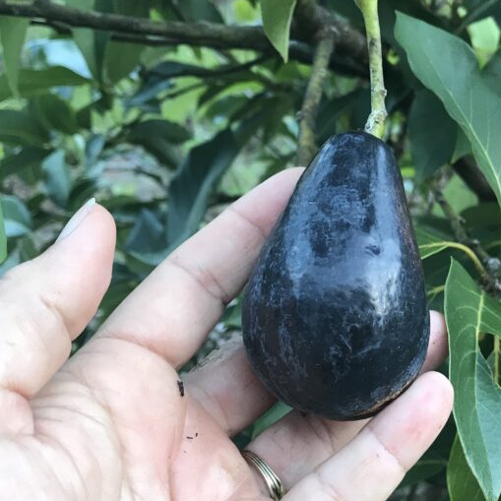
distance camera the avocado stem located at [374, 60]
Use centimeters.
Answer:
38.3 centimeters.
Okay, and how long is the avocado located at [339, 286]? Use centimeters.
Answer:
9.7 centimeters.
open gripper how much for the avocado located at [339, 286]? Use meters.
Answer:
0.059 meters.
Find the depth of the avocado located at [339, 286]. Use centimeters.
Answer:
35.3 centimeters.
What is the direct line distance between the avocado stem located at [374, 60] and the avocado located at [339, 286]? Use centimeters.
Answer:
8.6 centimeters.
